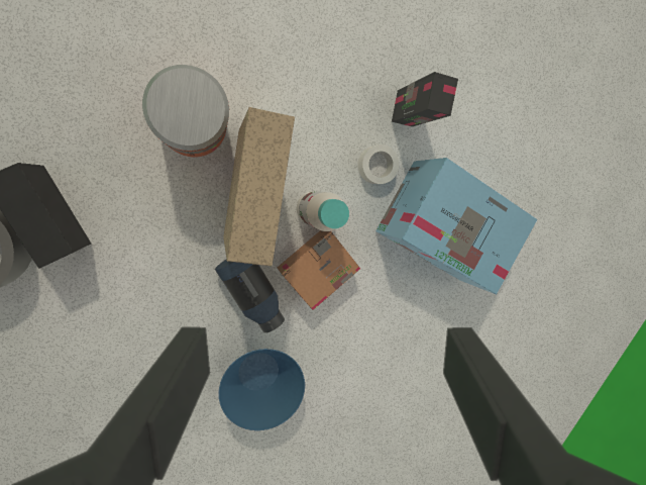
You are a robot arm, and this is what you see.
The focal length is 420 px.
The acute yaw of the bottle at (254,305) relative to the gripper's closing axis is 61 deg.
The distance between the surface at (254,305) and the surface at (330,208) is 5.7 inches.
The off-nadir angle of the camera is 16 deg.
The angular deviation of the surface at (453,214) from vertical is 90 deg.
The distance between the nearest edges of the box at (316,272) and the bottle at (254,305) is 0.6 inches.
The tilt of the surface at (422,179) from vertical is 0 deg.
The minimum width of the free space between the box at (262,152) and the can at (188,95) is 0.5 inches.
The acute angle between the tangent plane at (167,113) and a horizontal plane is 0 deg.
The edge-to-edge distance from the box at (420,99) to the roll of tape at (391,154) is 1.3 inches.
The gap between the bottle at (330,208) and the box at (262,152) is 1.7 inches.
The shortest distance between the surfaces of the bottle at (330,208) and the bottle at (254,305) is 2.8 inches.
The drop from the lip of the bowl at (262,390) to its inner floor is 2.0 inches.
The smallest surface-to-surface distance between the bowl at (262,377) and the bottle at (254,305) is 0.7 inches.
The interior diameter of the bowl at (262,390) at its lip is 3.8 inches.
